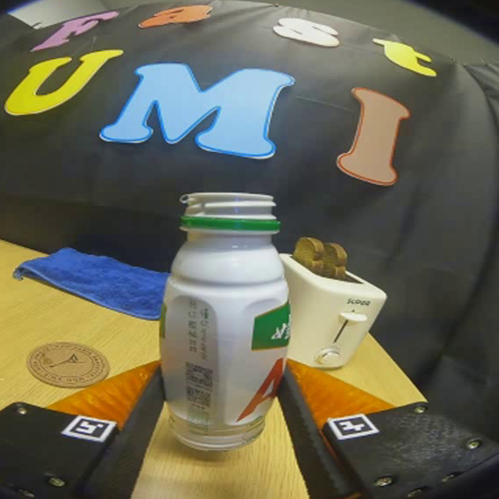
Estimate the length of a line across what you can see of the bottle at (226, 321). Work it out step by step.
Physical span ≈ 5.2 cm
Endpoints: (160, 321), (289, 321)
Apparent span = 289 - 160 = 129 px
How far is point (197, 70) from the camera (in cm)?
45.4
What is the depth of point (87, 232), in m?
0.582
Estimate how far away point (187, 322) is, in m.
0.108
